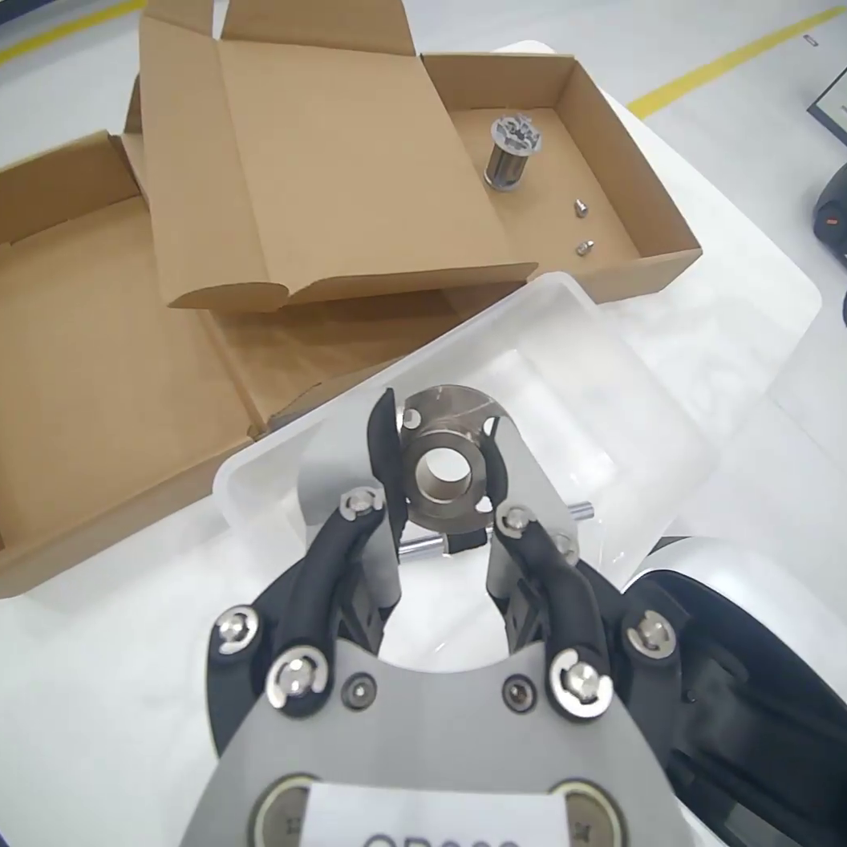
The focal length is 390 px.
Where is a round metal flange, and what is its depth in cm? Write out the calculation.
Pixel: (443, 415)
Edges: (436, 531), (457, 386)
Apparent size = √((457 - 436)² + (531 - 386)²) = 147 px
Physical size ≈ 5.1 cm
Depth = focal length × physical size / apparent size = 390 × 5.1 / 147 = 13.5 cm
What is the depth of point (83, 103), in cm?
105.1
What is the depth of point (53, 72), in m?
1.07
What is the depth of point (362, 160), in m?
0.32
